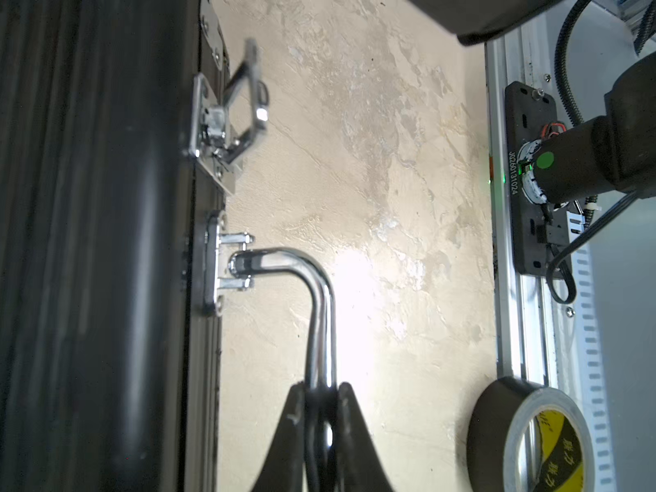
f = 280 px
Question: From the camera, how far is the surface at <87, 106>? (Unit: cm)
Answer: 6.8cm

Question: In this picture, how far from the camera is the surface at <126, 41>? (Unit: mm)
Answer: 70mm

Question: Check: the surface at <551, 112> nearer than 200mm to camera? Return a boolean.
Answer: false

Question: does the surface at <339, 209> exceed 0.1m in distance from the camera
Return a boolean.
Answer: true

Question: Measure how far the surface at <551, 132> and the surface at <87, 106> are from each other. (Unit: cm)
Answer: 38.4cm

